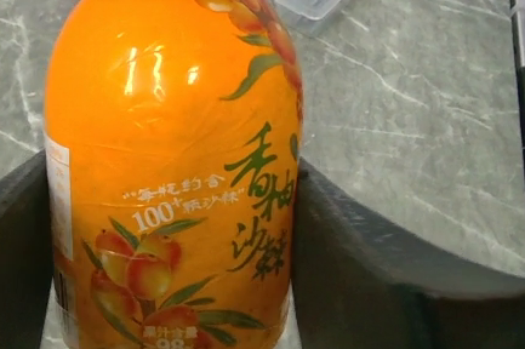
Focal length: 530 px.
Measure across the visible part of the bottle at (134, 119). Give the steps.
True size ≈ 5.6 cm
Opposite edges: (44, 113), (299, 132)
Size in pixels = √((299 - 44)² + (132 - 113)²) = 256 px
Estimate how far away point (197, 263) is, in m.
0.110
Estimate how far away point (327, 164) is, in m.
0.448
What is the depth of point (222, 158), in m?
0.104
